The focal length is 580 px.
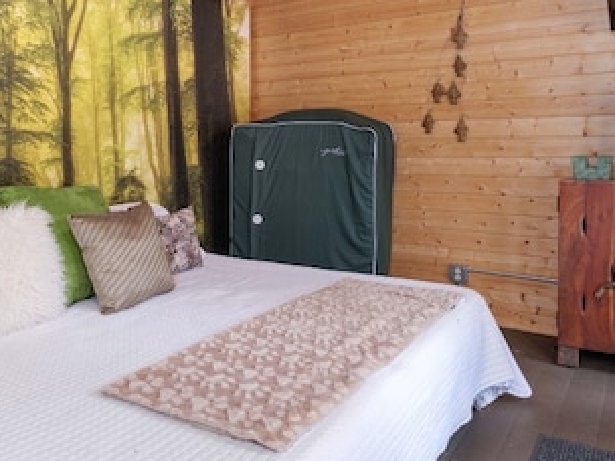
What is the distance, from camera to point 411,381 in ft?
5.83

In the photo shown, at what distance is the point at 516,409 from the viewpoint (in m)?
2.71

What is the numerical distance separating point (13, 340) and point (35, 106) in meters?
1.41

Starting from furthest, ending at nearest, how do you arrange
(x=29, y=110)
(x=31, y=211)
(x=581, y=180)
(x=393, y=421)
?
(x=581, y=180)
(x=29, y=110)
(x=31, y=211)
(x=393, y=421)

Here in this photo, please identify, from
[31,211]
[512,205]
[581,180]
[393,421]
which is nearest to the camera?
[393,421]

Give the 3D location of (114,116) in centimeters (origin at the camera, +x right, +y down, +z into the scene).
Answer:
(-115, -68, 322)

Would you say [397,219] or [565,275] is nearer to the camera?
[565,275]

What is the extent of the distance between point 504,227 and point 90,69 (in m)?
2.67

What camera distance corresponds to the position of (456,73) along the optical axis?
3.81m

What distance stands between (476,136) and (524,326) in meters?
1.20

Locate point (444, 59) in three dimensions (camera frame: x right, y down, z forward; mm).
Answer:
(848, -1116, 3835)

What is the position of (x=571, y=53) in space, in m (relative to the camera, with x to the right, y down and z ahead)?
(1.48, -1.03, 3.53)

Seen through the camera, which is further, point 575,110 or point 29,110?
point 575,110

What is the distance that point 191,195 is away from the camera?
3.90m

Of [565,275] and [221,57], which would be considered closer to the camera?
[565,275]

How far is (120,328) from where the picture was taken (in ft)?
6.53

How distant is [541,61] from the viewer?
11.8 ft

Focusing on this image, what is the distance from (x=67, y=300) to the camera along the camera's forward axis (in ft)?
7.14

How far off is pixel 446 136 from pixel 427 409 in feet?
7.86

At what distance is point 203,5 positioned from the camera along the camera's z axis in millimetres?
3911

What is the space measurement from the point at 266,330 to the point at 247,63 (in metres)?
2.98

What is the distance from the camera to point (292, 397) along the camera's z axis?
1.49 m

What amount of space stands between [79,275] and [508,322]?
273 cm
